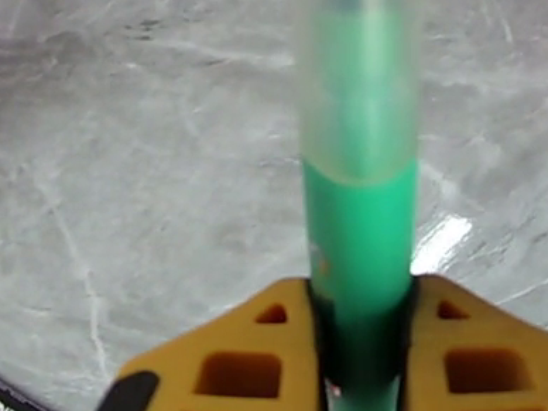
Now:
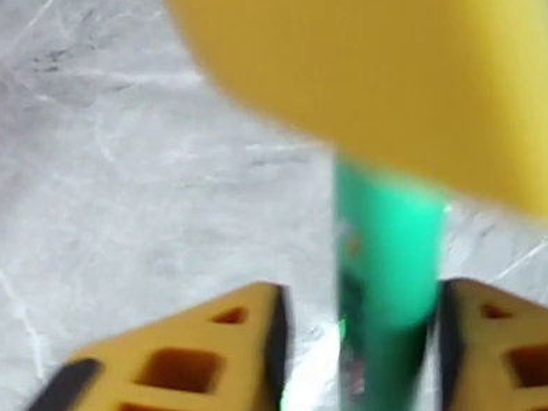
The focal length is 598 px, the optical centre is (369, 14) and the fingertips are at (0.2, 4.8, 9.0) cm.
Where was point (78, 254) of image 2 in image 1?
[149, 223]
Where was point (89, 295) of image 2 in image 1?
[156, 263]
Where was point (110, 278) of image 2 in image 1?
[179, 249]
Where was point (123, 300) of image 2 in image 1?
[189, 270]
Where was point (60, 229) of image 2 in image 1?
[134, 196]
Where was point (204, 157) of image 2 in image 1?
[286, 139]
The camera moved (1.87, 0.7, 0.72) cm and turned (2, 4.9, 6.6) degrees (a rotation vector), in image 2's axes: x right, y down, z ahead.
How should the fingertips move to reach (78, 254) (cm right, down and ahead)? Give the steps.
In image 1: (149, 223)
Lens distortion: too large to triangulate
Estimated depth ≈ 19.5 cm
Right of the camera ≈ -11.3 cm
Down from the camera ≈ 9.3 cm
Offset = (right, down, depth) - fingertips = (-11.3, 9.3, 19.5) - (0.2, 4.8, 9.0) = (-11.5, 4.5, 10.5) cm
Would the fingertips close on that exact spot? no
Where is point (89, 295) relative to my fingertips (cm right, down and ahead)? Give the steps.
In image 1: (156, 263)
Lens distortion: too large to triangulate
Estimated depth ≈ 19.2 cm
Right of the camera ≈ -10.9 cm
Down from the camera ≈ 11.0 cm
Offset = (right, down, depth) - fingertips = (-10.9, 11.0, 19.2) - (0.2, 4.8, 9.0) = (-11.1, 6.2, 10.2) cm
Would the fingertips close on that exact spot? no
